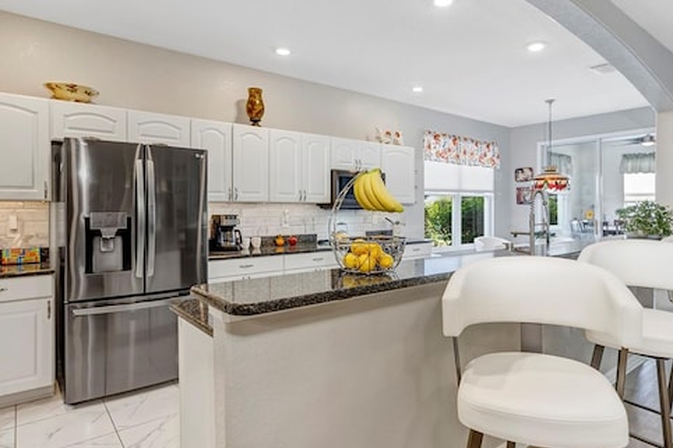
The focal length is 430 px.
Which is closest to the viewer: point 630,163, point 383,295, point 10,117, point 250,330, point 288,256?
point 250,330

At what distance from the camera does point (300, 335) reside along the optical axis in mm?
1412

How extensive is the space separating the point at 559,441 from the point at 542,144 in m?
6.44

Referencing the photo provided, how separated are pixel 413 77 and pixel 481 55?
2.96 feet

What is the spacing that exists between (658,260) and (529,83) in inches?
127

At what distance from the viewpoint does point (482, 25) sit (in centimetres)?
316

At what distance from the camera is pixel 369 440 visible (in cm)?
158

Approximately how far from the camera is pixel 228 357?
4.18 feet

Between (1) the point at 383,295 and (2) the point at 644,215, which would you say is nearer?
(1) the point at 383,295

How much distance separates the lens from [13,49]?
11.0 feet

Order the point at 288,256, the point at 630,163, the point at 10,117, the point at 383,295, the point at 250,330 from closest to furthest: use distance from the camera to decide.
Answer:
the point at 250,330 → the point at 383,295 → the point at 10,117 → the point at 288,256 → the point at 630,163

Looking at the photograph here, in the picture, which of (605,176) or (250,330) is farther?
(605,176)

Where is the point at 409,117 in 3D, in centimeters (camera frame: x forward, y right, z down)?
(575, 101, -145)

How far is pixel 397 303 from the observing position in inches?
64.8

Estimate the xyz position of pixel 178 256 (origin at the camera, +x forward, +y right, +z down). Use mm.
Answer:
(3374, -1166, 234)

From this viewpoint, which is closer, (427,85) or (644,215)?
(644,215)

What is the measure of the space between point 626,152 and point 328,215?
4.54 m

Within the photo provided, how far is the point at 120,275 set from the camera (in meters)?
3.16

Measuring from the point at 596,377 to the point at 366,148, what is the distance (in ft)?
12.7

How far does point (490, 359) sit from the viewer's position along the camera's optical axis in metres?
1.51

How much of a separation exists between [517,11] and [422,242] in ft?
9.80

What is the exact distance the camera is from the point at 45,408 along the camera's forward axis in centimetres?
306

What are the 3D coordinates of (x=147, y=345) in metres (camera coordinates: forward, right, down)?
(3.27, -1.33, 0.86)
